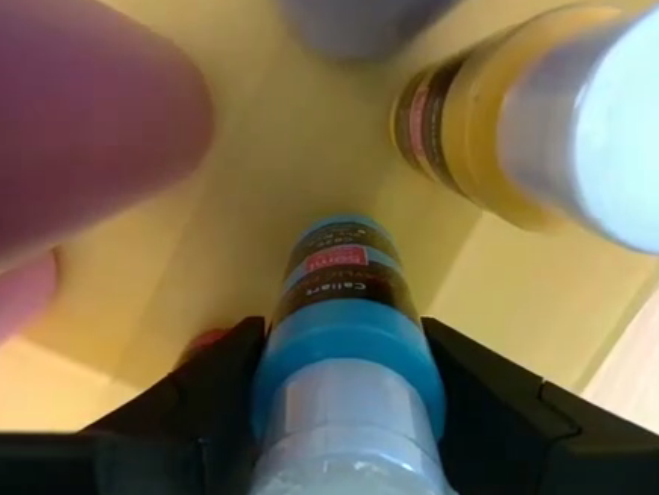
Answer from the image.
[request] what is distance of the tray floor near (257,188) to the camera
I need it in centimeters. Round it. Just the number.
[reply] 15
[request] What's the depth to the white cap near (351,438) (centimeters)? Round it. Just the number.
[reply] 6
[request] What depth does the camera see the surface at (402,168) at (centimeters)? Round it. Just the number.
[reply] 15
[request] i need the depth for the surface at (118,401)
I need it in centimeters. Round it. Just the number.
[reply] 17
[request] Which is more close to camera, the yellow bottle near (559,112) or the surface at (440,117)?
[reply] yellow bottle near (559,112)
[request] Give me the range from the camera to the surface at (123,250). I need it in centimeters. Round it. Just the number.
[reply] 15
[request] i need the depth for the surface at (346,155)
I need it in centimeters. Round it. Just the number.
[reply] 15
